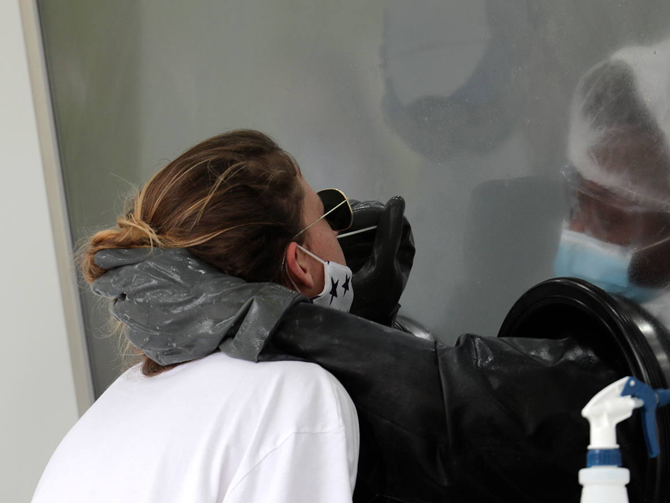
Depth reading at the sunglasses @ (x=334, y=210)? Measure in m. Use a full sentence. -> The sunglasses @ (x=334, y=210) sit 1.62 metres from the camera.
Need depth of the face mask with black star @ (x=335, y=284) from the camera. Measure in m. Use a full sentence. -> From where the picture was taken, the face mask with black star @ (x=335, y=284) is about 1.60 metres away.
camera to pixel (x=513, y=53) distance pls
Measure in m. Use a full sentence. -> In camera coordinates, pixel (x=513, y=53) has a depth of 1.64 metres.
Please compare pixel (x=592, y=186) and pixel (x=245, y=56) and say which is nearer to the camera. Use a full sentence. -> The nearer to the camera, of pixel (x=592, y=186) and pixel (x=245, y=56), is pixel (x=592, y=186).
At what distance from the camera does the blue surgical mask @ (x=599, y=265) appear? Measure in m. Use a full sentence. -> The depth at the blue surgical mask @ (x=599, y=265) is 1.54 metres.
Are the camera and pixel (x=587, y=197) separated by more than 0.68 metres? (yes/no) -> yes
